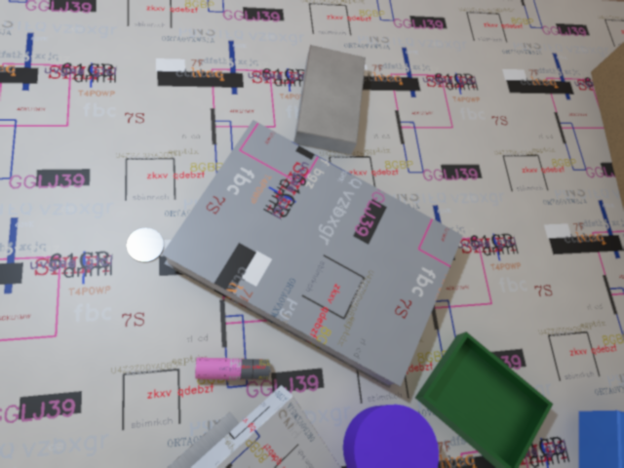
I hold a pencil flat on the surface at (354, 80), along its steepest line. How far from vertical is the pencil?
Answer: Approx. 90°
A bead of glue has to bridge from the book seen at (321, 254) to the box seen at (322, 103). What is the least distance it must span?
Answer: Approx. 12 mm
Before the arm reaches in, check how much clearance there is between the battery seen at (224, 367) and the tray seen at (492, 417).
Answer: Approx. 108 mm
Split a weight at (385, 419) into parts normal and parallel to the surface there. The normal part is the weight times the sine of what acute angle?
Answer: Approx. 90°
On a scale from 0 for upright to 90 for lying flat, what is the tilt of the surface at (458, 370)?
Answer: Approx. 90°
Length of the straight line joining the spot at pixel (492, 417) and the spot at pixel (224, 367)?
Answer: Approx. 201 mm
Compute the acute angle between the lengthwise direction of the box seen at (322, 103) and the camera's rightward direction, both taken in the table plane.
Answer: Approx. 83°
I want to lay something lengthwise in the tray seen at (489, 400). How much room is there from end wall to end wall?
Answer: Approx. 76 mm
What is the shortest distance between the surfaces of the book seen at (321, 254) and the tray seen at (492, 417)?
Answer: Approx. 20 mm
